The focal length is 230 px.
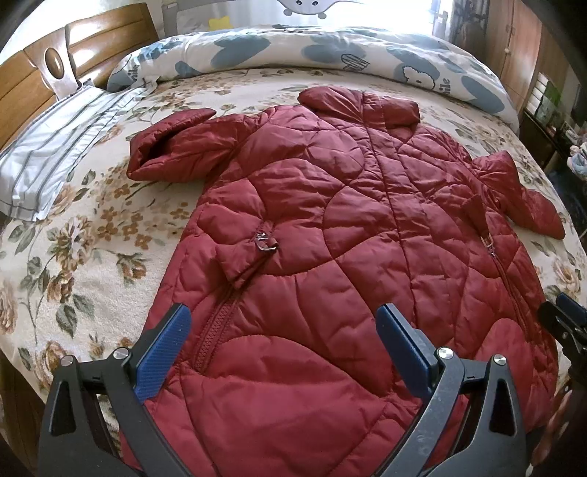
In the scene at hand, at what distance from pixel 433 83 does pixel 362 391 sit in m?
0.992

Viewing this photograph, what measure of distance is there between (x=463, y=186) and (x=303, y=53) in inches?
26.75

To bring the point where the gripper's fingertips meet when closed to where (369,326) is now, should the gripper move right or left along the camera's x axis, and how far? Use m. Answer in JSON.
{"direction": "right", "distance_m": 0.071}

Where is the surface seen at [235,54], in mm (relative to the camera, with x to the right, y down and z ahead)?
(-168, -668, 598)

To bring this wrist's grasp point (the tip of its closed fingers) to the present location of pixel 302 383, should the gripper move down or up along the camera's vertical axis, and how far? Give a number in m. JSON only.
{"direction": "down", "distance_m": 0.070}

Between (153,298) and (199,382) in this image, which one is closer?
(199,382)

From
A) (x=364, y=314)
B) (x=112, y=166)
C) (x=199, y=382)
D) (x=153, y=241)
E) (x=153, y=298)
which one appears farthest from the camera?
(x=112, y=166)

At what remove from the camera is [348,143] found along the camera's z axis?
1.006ft

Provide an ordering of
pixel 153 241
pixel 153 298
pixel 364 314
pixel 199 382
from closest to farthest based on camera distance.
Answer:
pixel 199 382 < pixel 364 314 < pixel 153 298 < pixel 153 241

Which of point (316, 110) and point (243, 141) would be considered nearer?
point (243, 141)

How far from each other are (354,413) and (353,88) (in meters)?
0.715

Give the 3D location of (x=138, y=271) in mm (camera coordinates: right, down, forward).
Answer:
(-177, 38, 237)

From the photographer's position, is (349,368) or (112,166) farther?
(112,166)

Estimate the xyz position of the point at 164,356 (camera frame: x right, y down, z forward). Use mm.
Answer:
(-51, 50, 79)

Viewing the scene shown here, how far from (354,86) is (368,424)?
0.754 m

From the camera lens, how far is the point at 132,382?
5.5cm

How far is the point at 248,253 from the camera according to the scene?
8.03 inches

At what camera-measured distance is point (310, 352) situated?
0.517 feet

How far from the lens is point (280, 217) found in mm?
237

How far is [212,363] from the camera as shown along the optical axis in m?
0.152

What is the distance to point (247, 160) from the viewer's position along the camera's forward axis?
0.904 ft

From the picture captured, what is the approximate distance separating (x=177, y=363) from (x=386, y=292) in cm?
18.5

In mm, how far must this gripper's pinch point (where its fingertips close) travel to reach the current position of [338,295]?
69

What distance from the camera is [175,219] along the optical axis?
0.284m

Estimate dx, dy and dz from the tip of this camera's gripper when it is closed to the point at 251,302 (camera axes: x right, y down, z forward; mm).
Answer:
(-26, 17, 54)

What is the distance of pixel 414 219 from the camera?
8.93 inches

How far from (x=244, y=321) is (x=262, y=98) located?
526 millimetres
